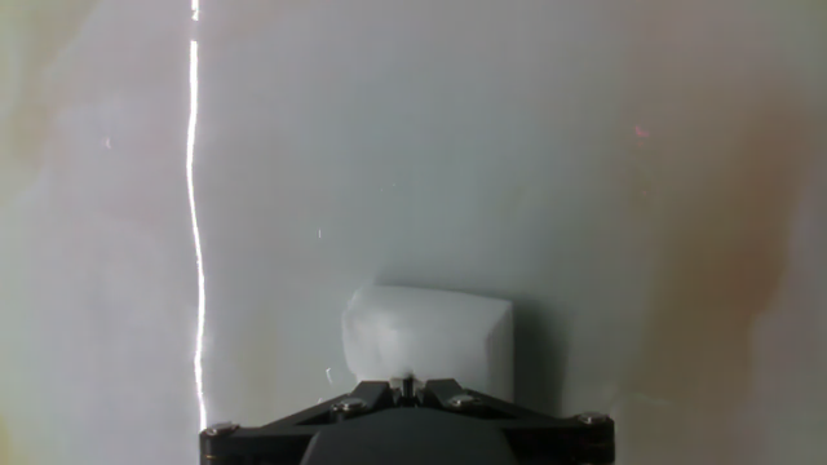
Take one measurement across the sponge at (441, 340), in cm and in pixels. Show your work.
True size ≈ 7.8 cm
Edge pixels: (341, 327), (513, 350)
Size in pixels = sqrt((513 - 341)^2 + (350 - 327)^2) = 174 px
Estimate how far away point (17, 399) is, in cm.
34.5
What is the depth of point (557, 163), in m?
0.238
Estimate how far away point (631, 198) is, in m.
0.231
